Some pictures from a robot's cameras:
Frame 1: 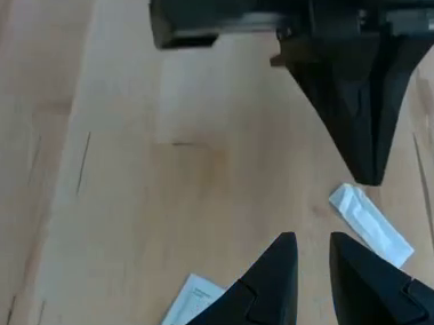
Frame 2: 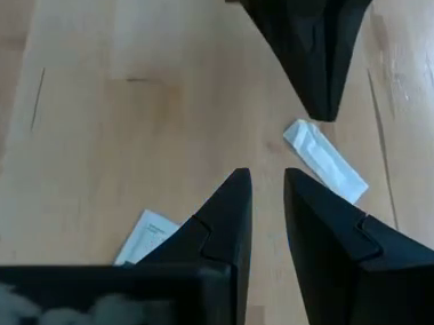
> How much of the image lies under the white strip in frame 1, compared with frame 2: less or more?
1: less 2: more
1: less
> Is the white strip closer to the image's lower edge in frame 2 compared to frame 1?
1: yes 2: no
2: no
